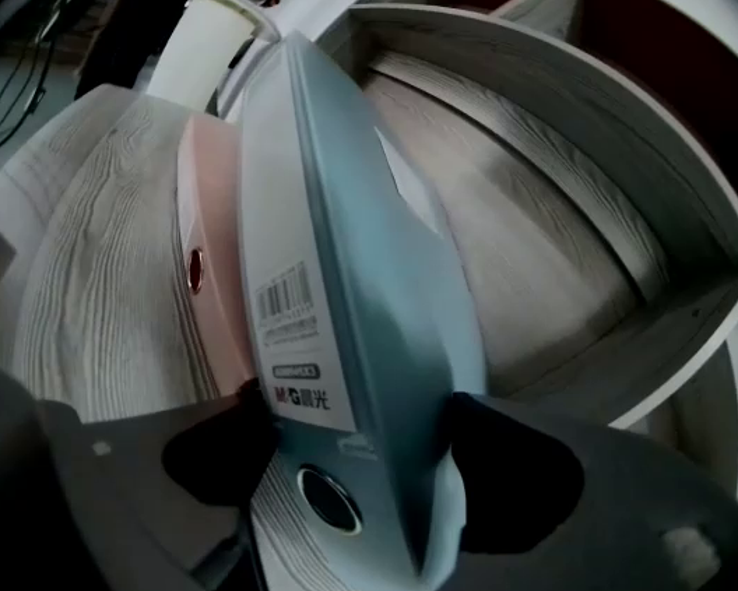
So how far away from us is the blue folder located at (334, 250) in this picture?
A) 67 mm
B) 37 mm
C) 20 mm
A)

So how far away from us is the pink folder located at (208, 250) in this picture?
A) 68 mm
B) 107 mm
B)

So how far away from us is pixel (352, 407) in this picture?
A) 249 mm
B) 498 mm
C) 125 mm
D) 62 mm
D)

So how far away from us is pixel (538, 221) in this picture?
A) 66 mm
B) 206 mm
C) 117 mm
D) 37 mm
B)

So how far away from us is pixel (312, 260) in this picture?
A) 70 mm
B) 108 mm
A)

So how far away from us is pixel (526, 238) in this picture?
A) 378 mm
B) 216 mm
B)

